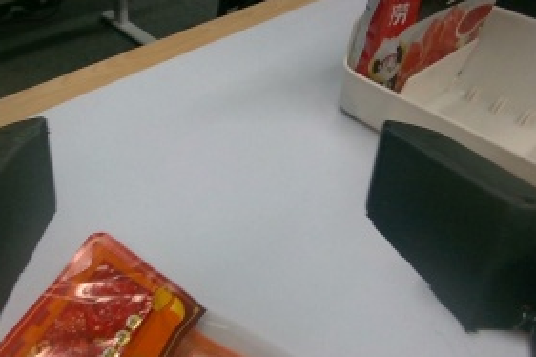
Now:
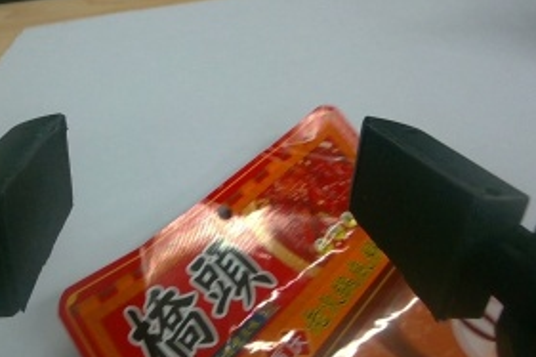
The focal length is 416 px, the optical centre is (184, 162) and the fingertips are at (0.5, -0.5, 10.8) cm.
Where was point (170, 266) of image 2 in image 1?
out of view
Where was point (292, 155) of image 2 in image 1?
[71, 287]
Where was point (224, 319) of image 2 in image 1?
out of view
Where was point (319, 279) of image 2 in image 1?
out of view
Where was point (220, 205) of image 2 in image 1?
out of view
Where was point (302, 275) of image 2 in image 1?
out of view
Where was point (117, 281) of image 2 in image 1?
out of view
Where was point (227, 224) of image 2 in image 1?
out of view
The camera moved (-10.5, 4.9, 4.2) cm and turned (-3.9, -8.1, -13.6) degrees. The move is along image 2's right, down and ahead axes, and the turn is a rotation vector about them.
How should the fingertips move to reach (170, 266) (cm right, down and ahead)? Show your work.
In image 1: out of view, so can't triangulate
Estimated depth: about 17.9 cm
Right of the camera = (x - centre x) * depth / focal length = (170 - 184) * 17.9 / 416 = -0.6 cm
Down from the camera = (y - centre y) * depth / focal length = (266 - 162) * 17.9 / 416 = 4.5 cm
From the fingertips = (right, down, depth) - fingertips = (-0.6, 4.5, 17.9) - (0.5, -0.5, 10.8) = (-1.1, 5.0, 7.1) cm
Between the fingers? no
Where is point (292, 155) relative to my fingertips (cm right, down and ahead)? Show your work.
In image 1: (71, 287)
Lens distortion: small
With the camera's turn undone = (71, 287) rotated by (3.9, 8.1, 13.6) degrees = (111, 232)
Shift in x = 111 - 292 = -181 px
Pixels from centre = 111 - 184 = -73 px
Depth = (focal length * move right - pixels from centre * move ahead) / shift = (416 * (-10.5) - (-73) * 4.2) / (-181) = (-4368 - (-306.6)) / (-181) = -4061.4 / (-181) = 22.4 cm
Right of the camera = (x - centre x) * depth / focal length = (292 - 184) * 22.4 / 416 = 5.8 cm
Down from the camera = (y - centre y) * depth / focal length = (155 - 162) * 22.4 / 416 = -0.4 cm
From the fingertips = (right, down, depth) - fingertips = (5.8, -0.4, 22.4) - (0.5, -0.5, 10.8) = (5.3, 0.1, 11.6) cm
Between the fingers? no
